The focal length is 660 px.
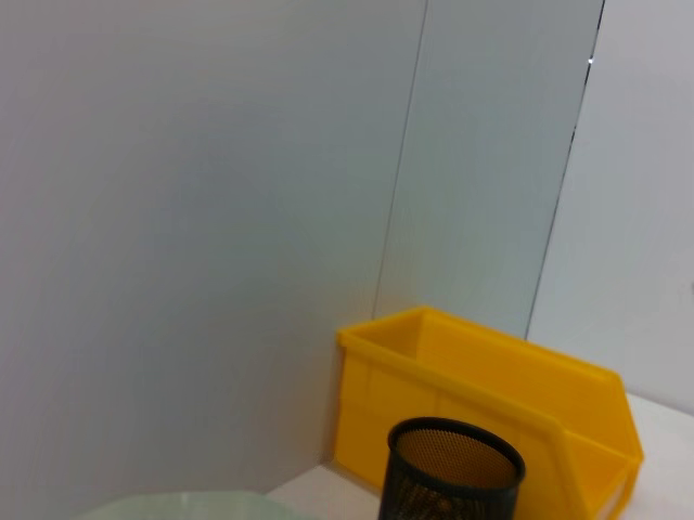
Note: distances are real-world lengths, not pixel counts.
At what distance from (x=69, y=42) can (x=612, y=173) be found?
0.700 meters

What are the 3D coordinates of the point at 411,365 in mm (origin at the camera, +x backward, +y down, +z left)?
(-485, 76, -53)

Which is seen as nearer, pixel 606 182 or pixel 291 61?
pixel 291 61

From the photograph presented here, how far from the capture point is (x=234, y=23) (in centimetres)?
35.4

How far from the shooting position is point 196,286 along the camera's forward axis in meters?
0.385

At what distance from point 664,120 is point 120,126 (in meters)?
0.679

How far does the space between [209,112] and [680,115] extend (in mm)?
629

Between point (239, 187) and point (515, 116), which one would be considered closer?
point (239, 187)

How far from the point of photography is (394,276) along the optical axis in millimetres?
571

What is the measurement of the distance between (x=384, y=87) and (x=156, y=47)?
7.92 inches

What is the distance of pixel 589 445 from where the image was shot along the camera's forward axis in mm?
537

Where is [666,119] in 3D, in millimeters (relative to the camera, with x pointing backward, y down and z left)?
(-780, -167, -382)

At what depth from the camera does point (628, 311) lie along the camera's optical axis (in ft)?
2.746

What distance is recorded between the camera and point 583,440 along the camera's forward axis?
21.27 inches

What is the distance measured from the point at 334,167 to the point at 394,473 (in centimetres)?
20.6

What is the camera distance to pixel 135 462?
385mm

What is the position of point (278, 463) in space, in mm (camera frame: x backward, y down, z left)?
(-503, 153, 46)

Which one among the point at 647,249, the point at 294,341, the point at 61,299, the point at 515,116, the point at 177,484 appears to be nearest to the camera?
the point at 61,299

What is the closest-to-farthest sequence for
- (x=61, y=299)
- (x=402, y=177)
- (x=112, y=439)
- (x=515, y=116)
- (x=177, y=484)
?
(x=61, y=299) → (x=112, y=439) → (x=177, y=484) → (x=402, y=177) → (x=515, y=116)

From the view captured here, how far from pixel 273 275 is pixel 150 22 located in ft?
0.591

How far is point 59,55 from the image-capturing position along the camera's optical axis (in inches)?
11.19

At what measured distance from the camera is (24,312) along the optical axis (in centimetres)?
30.5

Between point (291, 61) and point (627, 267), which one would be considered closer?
point (291, 61)
